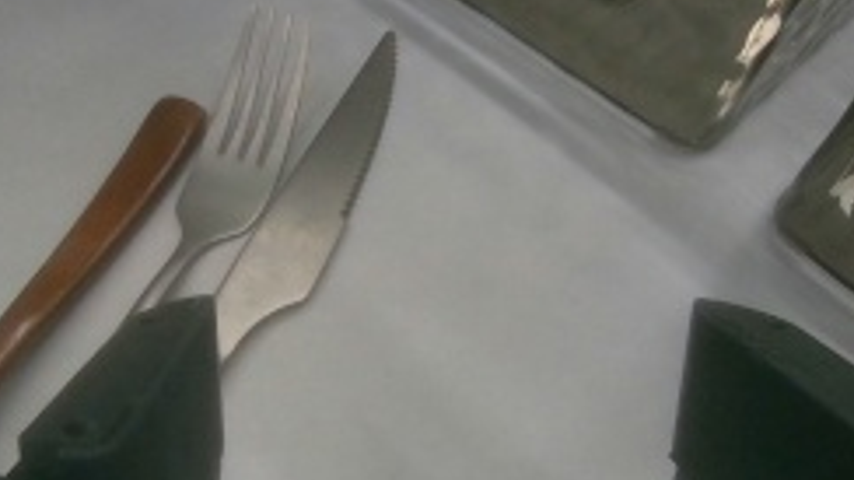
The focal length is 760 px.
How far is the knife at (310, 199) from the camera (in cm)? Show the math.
Real span ~ 1.8 cm
Opposite edges: (289, 186), (346, 221)
Span in pixels = sqrt((346 - 289)**2 + (221 - 186)**2) = 67 px
Distance from the camera = focal length * real span / span in pixels = 760 * 1.8 / 67 = 20.4 cm
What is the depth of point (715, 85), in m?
0.19
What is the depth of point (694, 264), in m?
0.19
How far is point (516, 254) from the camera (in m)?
0.20
